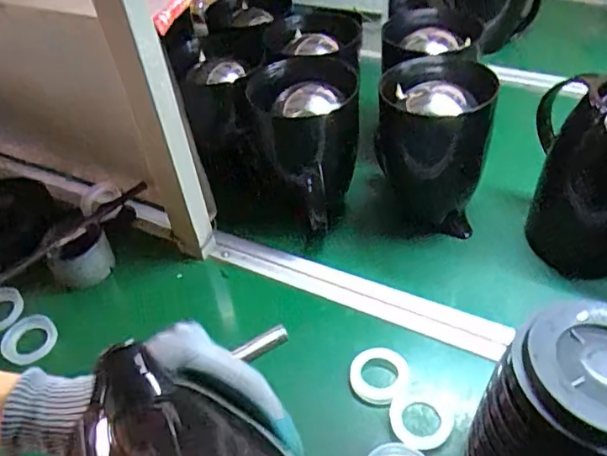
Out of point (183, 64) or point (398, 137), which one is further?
point (183, 64)

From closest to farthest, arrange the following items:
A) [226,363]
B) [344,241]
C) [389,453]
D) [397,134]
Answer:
[226,363] < [389,453] < [397,134] < [344,241]

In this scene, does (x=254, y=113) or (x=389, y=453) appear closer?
(x=389, y=453)

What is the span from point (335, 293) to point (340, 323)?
0.050 metres

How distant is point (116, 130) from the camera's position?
745mm

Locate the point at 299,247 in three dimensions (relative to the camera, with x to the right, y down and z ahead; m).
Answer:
(-0.005, 0.025, 0.708)

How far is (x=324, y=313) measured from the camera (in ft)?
2.097

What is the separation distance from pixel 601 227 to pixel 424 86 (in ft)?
0.836

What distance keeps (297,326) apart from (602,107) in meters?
0.392

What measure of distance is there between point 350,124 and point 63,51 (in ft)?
1.146

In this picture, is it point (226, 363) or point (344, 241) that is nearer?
point (226, 363)

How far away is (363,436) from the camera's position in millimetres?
526

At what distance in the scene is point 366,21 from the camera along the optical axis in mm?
1043

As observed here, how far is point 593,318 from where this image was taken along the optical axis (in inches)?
16.15

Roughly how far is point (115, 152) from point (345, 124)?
359 mm

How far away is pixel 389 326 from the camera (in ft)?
2.004

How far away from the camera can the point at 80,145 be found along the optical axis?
2.767 feet

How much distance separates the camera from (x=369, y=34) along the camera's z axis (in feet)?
3.508

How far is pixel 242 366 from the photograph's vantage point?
30.6 cm

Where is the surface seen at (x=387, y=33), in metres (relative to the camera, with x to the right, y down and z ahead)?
(0.117, -0.269, 0.770)

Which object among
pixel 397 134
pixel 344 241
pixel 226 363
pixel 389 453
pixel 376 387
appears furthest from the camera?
pixel 344 241

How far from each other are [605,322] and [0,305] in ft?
2.133

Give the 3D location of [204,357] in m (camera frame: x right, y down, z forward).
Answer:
(-0.054, 0.071, 0.305)
